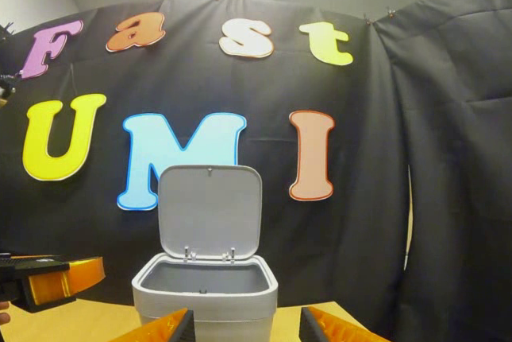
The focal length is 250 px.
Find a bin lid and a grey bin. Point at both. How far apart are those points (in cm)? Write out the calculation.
Bin lid: pixel (209, 193), depth: about 44.4 cm
Grey bin: pixel (213, 278), depth: about 45.5 cm
Gap across the image: about 18.0 cm
Depth gap = 45.5 - 44.4 = 1.1 cm
Distance = sqrt(gap across the image^2 + depth gap^2) = sqrt(18.0^2 + 1.1^2) = 18.0 cm
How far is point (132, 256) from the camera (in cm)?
64.7
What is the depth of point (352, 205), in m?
0.765
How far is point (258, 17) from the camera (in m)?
0.708
